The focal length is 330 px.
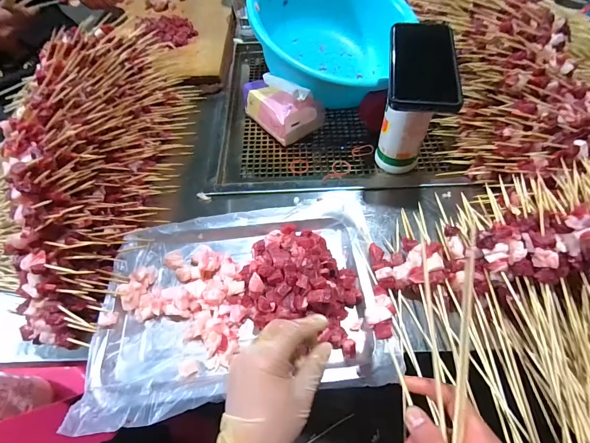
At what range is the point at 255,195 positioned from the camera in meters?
0.487

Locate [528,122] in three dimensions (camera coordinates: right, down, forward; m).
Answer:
(0.293, -0.124, 0.410)

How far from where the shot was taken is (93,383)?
12.96 inches

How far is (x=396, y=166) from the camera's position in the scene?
50.7cm

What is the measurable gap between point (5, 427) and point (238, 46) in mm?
724

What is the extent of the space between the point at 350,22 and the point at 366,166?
331mm

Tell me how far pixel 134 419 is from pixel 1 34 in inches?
31.82

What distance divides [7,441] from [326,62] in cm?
70.2

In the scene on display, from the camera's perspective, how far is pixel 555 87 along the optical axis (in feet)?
1.335

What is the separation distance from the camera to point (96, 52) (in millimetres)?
514

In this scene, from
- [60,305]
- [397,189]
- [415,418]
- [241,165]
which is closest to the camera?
[415,418]

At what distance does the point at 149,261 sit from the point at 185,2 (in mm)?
696

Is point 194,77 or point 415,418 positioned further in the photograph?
point 194,77

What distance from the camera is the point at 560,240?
305mm

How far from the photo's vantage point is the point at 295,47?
64.7cm

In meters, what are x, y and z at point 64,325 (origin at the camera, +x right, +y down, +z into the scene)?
(-0.253, 0.114, 0.358)

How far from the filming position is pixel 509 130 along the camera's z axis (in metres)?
0.432

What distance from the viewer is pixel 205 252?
15.74 inches

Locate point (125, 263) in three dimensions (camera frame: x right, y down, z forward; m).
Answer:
(-0.213, 0.053, 0.409)

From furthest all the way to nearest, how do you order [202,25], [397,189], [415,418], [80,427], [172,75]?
[202,25], [172,75], [397,189], [80,427], [415,418]

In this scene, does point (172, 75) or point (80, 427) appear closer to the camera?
point (80, 427)

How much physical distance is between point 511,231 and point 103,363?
17.27 inches
